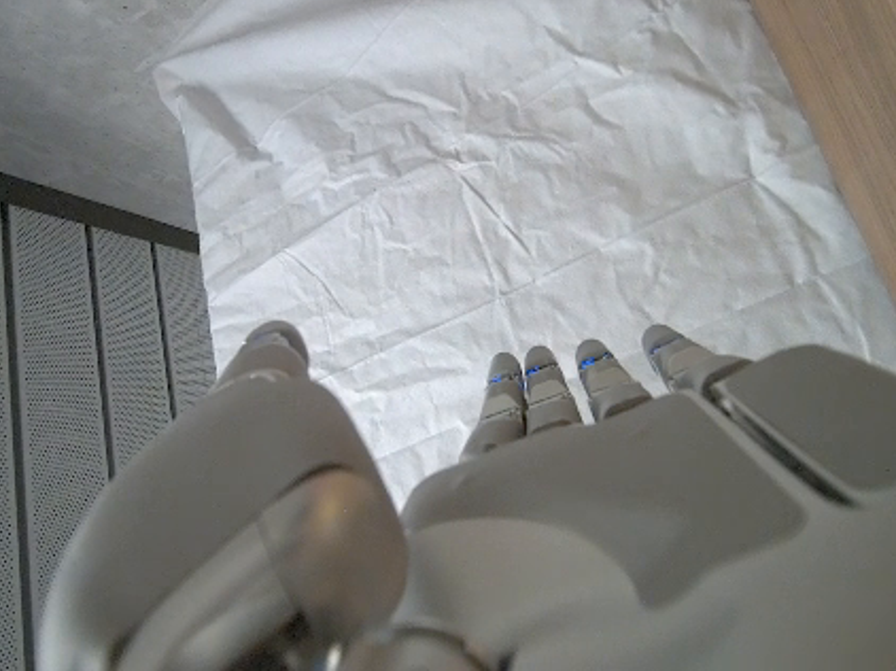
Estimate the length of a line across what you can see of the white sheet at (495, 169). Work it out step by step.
Actual span ≈ 83.3 cm
Edge pixels: (202, 237), (792, 101)
Span in pixels = √((792 - 202)² + (237 - 101)²) = 605 px
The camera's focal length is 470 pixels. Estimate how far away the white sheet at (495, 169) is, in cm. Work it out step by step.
Distance = focal length × actual span / span in pixels = 470 × 83.3 / 605 = 64.7 cm
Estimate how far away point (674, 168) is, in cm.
52.8
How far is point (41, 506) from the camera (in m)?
1.084
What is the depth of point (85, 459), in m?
1.201
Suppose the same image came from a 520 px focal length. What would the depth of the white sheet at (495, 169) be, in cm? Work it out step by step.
Distance = focal length × actual span / span in pixels = 520 × 83.3 / 605 = 71.6 cm
